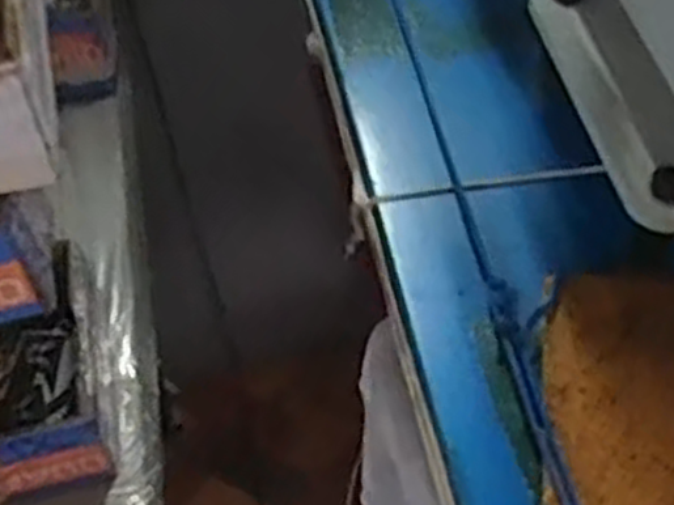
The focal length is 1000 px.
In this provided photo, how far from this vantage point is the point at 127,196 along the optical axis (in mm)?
900

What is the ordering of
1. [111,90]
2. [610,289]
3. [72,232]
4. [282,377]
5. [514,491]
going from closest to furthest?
1. [514,491]
2. [610,289]
3. [72,232]
4. [111,90]
5. [282,377]

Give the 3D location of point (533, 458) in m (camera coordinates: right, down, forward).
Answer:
(0.087, 0.091, 0.434)

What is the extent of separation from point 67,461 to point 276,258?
743 millimetres

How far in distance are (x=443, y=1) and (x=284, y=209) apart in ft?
2.382

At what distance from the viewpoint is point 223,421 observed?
1478 mm

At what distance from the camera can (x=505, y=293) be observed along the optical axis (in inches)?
19.32

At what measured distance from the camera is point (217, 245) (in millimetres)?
1416

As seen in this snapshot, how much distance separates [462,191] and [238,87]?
29.73 inches

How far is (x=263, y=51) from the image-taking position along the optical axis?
3.946 ft

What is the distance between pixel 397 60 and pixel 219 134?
71.5 cm

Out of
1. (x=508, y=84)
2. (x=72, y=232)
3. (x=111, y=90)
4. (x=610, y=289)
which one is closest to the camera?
(x=610, y=289)

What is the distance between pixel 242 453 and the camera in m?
1.482

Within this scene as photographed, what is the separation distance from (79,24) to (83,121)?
0.084m

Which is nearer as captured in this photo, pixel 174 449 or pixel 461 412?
pixel 461 412

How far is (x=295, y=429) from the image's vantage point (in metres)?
1.481

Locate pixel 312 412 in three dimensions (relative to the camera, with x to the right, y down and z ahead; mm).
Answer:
(-35, 234, 1475)

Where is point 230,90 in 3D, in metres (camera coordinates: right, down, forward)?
(-0.129, -0.200, 1.264)

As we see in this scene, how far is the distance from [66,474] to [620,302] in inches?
15.76

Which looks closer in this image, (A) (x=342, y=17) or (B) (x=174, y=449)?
(A) (x=342, y=17)

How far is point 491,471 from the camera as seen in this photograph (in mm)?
440

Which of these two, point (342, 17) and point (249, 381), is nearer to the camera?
point (342, 17)

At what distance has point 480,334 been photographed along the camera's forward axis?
478 millimetres
